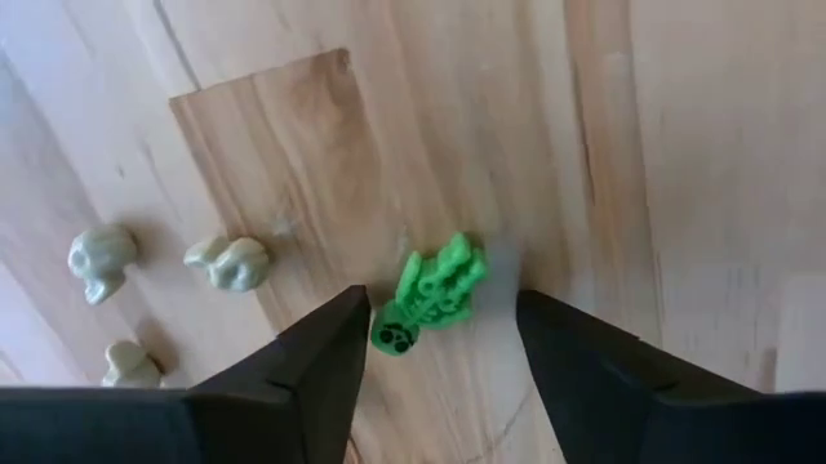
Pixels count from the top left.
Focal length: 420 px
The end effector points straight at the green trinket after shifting seven millimetres left and eight millimetres up.
